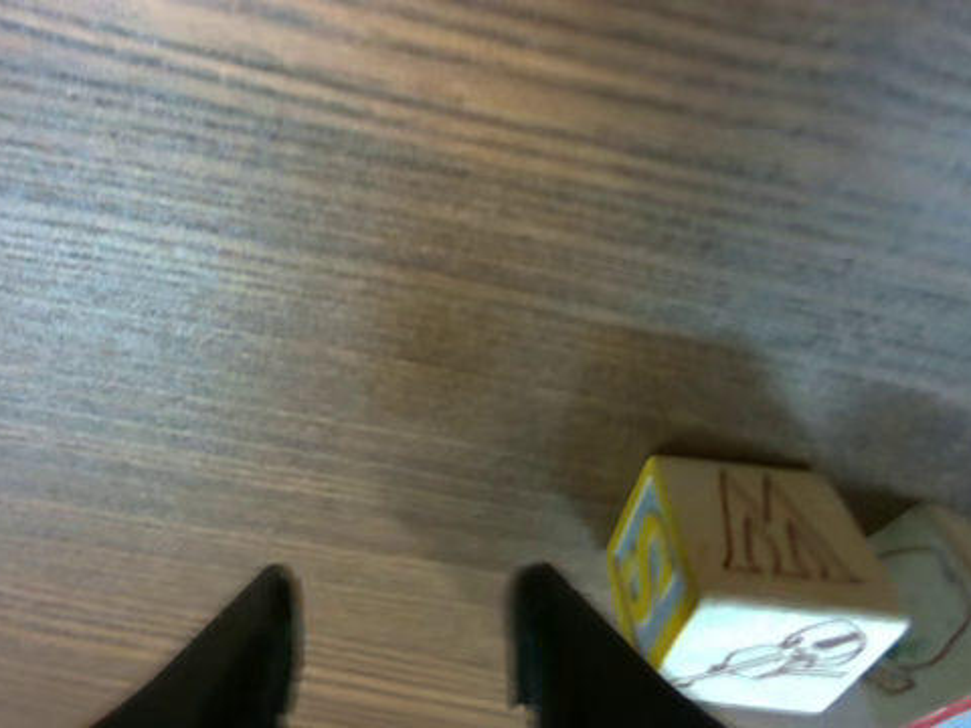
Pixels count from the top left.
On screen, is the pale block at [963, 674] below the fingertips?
yes
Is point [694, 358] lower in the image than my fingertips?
no
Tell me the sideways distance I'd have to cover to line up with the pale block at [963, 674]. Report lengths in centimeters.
8.5 cm right
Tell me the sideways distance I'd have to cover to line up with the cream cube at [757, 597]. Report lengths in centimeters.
4.9 cm right
